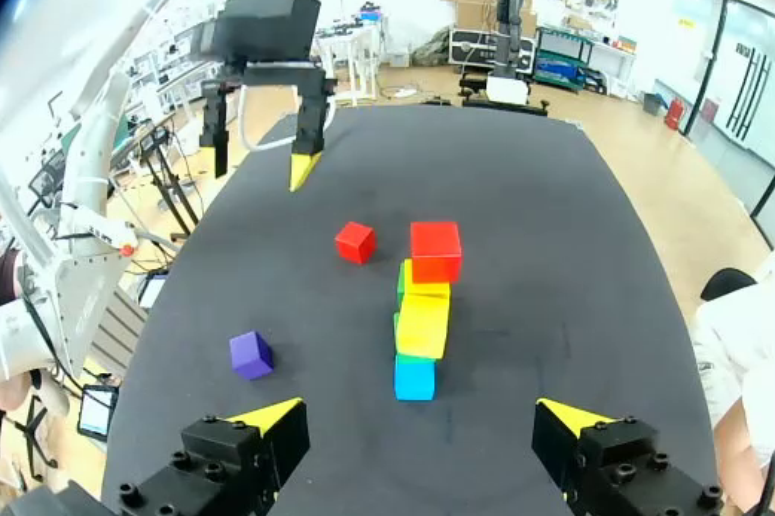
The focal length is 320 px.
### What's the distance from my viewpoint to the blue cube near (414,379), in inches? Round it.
9in.

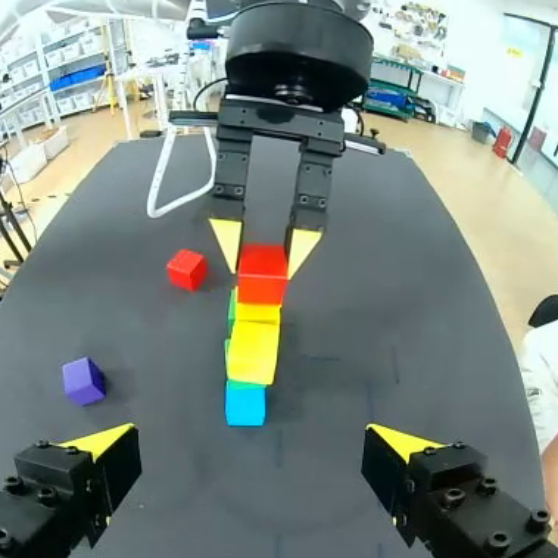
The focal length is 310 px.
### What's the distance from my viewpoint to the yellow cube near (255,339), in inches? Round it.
8in.

